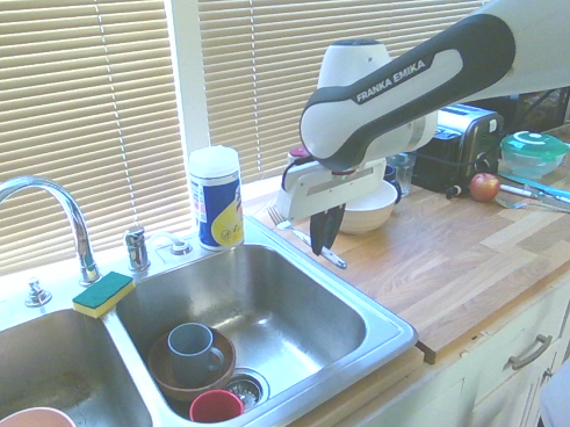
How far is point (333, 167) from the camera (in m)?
0.547
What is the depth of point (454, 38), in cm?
39.9
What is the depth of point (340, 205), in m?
0.742
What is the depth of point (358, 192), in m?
0.739
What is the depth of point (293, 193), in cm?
65.9
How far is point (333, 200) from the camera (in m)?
0.714
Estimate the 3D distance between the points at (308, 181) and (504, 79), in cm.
31.4
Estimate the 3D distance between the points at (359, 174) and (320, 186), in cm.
8.0
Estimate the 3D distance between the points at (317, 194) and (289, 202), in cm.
5.1
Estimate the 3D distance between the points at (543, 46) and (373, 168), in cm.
38.3
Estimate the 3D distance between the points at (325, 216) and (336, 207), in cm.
2.3
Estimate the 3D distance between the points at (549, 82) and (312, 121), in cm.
22.9
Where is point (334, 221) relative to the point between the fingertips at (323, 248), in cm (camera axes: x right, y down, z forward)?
1.3, -5.1, -3.4
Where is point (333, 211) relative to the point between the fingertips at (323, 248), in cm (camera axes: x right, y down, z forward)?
1.0, -6.7, -4.1
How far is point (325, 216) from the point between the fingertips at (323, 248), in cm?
8.0
